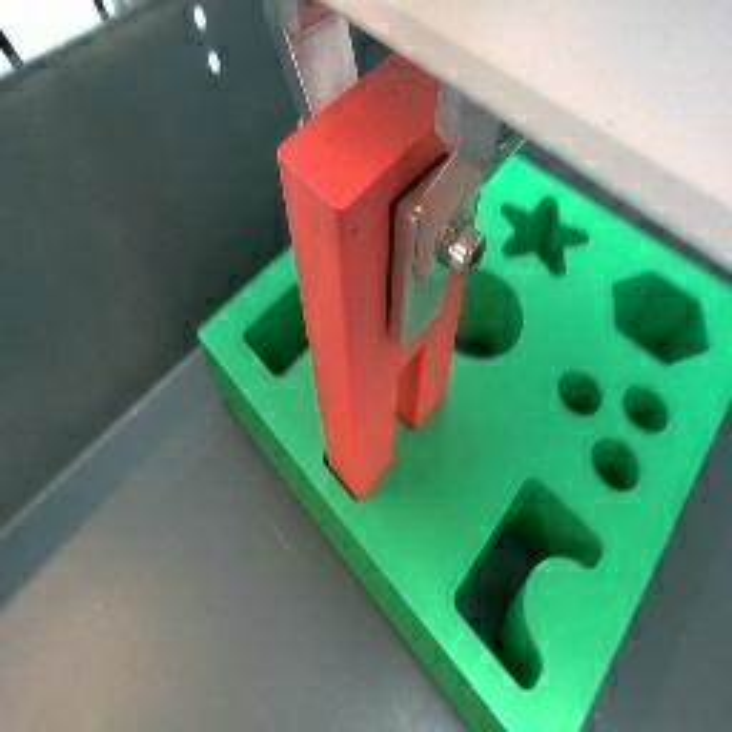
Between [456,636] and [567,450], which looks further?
[567,450]

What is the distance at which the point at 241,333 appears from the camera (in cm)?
25.3

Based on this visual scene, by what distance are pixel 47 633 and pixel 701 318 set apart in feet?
1.240

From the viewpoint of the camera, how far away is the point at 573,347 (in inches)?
9.46

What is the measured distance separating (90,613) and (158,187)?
182 mm

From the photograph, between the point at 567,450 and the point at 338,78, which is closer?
the point at 338,78

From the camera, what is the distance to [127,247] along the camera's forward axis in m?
0.258

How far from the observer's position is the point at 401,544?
0.196m

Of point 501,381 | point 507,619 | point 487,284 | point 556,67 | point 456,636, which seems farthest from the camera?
point 487,284

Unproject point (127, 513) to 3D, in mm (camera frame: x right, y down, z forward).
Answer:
(-135, 65, 259)

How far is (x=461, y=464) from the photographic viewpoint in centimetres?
21.2

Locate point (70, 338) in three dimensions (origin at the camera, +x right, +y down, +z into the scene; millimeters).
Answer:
(-162, -11, 250)

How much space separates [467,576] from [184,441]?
0.594ft

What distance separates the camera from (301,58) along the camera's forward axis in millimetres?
119

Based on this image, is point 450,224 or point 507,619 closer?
point 450,224

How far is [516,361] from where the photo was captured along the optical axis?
23.7 cm

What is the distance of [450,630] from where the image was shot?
0.587 ft

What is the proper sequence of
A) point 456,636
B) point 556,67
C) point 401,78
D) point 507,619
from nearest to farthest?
point 556,67 → point 401,78 → point 456,636 → point 507,619

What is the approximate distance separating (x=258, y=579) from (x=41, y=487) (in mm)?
140

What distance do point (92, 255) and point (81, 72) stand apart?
7.0 centimetres

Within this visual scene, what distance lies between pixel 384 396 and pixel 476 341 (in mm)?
151

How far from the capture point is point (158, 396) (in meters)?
0.295

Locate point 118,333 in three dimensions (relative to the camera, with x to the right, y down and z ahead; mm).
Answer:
(-145, -15, 268)
